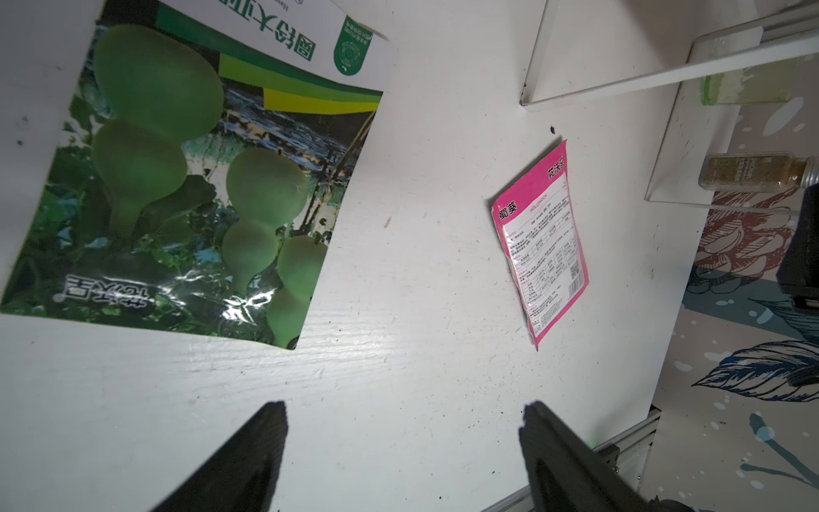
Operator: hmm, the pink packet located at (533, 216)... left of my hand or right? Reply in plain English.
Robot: To line up with the pink packet located at (533, 216), the gripper must shift right.
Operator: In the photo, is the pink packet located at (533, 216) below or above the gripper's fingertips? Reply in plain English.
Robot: The pink packet located at (533, 216) appears above the gripper's fingertips in the photo.
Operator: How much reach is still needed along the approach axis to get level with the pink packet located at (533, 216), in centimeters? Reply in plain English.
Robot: The along-axis distance from the fingertips to the pink packet located at (533, 216) works out to 18.9 cm.
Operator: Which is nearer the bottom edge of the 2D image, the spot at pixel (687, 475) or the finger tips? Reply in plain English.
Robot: The spot at pixel (687, 475) is closer to the bottom edge than the finger tips.
